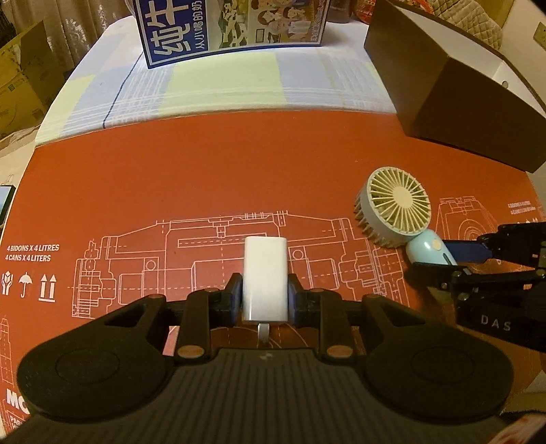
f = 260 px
Is the white charger block's width bigger than 4 centimeters?
[a] Yes
[b] No

[b] No

Determine whether the hand fan or the white charger block is closer to the camera.
[a] the hand fan
[b] the white charger block

[b] the white charger block

Guess how far the red printed cardboard is from the lens.
[a] 22 centimeters
[b] 11 centimeters
[c] 42 centimeters
[d] 80 centimeters

[a] 22 centimeters

